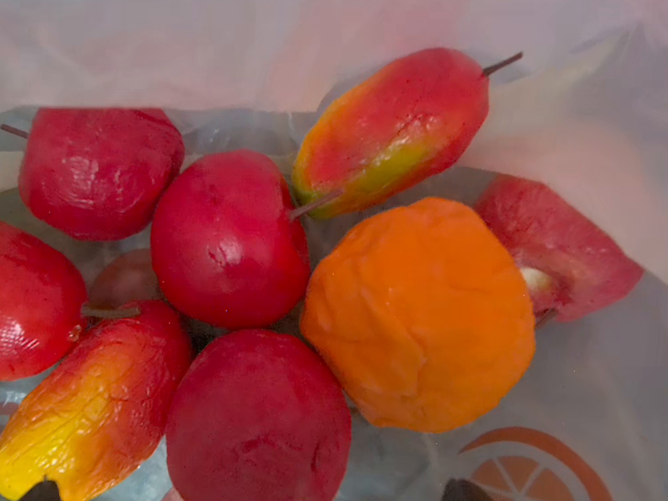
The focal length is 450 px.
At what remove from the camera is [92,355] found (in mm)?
130

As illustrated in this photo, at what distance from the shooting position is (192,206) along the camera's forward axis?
141 mm

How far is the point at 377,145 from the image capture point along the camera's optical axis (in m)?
0.156

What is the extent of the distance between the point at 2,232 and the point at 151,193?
0.056 meters

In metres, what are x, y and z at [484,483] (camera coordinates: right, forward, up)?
(0.052, 0.180, -0.080)

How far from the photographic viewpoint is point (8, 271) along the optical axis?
133 millimetres

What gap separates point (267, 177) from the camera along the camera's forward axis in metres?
0.159

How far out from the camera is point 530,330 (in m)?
0.141

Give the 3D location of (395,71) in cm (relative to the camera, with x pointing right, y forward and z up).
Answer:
(2.0, 17.0, 6.1)

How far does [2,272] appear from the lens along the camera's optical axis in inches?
5.18

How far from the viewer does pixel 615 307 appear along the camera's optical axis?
20.2 centimetres

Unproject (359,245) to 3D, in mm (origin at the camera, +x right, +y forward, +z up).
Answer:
(6, 143, 2)

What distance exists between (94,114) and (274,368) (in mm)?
103

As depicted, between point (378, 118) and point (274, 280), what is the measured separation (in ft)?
0.205

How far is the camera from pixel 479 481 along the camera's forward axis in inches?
7.09
